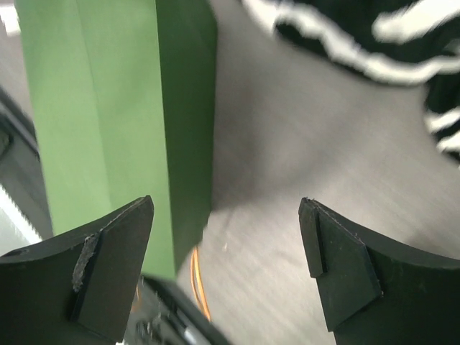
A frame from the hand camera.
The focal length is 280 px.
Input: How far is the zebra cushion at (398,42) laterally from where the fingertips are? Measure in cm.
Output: Right: 15.3 centimeters
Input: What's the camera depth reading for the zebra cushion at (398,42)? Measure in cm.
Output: 25.1 centimeters
